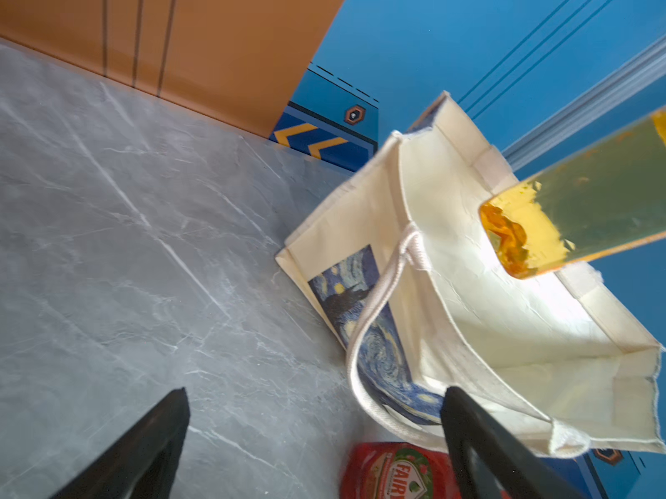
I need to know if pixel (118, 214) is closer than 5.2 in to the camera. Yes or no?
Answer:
No.
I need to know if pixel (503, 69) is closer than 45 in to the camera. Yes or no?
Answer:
Yes.
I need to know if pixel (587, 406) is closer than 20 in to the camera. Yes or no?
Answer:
Yes.
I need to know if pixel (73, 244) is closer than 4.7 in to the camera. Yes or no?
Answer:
No.
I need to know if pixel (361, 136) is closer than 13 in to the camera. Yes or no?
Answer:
No.
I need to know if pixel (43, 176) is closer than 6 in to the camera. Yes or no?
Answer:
No.
